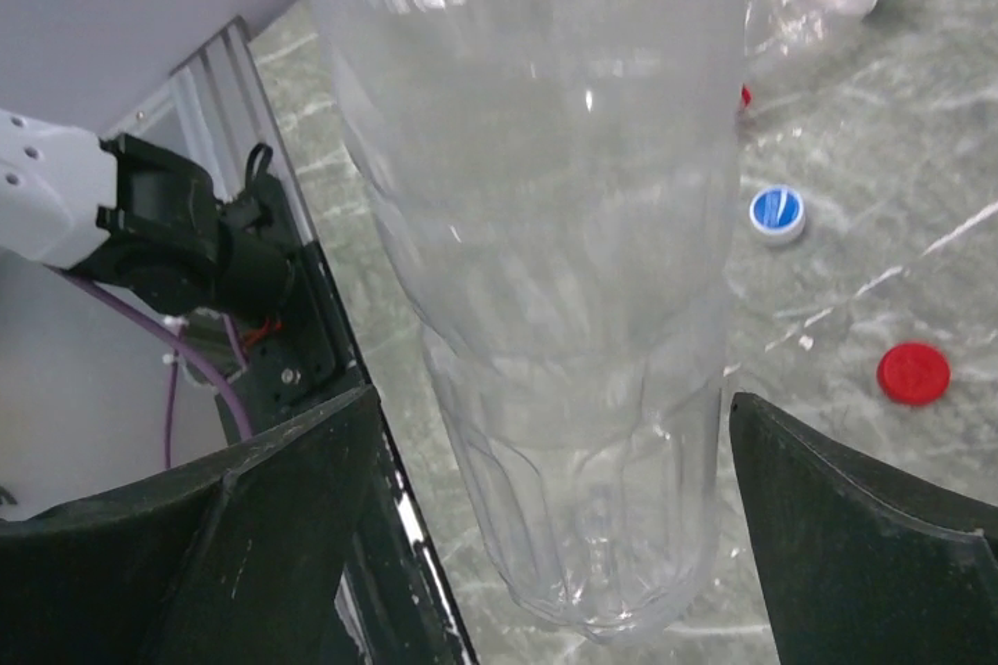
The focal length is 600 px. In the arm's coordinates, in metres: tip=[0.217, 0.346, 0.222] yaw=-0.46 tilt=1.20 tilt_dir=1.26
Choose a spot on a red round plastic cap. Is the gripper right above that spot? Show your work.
Red round plastic cap: pixel (912, 367)
Where the gripper would land: (698, 466)
Offset right in the picture ≈ 0.111 m
Offset up in the picture ≈ 0.044 m
Picture right, in the arm's axes = (cos(yaw), sin(yaw)) = (cos(-0.46), sin(-0.46)) = (0.896, -0.444)
Picture up, in the arm's axes = (-sin(yaw), cos(yaw)) = (0.444, 0.896)
Move = offset right × picture right + offset up × picture up = 0.111 × (0.896, -0.444) + 0.044 × (0.444, 0.896) = (0.119, -0.010) m
Target = tip + move = (0.217, 0.346) + (0.119, -0.010) = (0.336, 0.336) m
Distance to move = √(0.119² + (-0.010)²) = 0.119 m
Lined up (within 0.02 m)? 0.119 ≥ 0.02, so no
